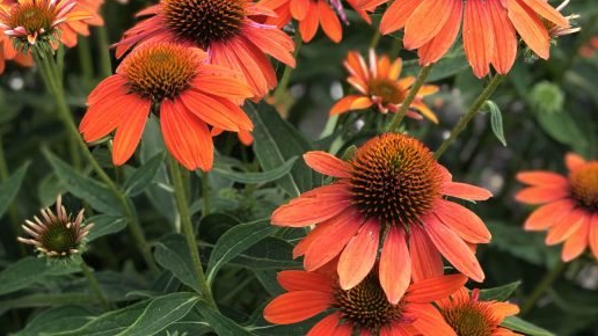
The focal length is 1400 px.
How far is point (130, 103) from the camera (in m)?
0.495
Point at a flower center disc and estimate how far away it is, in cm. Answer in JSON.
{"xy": [395, 179], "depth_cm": 49.2}
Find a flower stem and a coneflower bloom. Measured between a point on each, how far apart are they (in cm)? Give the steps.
Flower stem: pixel (189, 229), depth ≈ 50.6 cm
Coneflower bloom: pixel (387, 214), depth ≈ 49.7 cm
Gap across the image ≈ 7.1 cm
Depth gap = 50.6 − 49.7 = 0.9 cm
Total distance = √(gap across the image² + depth gap²) = √(7.1² + 0.9²) = 7.2 cm
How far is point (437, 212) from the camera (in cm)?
50.0
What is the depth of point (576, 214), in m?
0.631
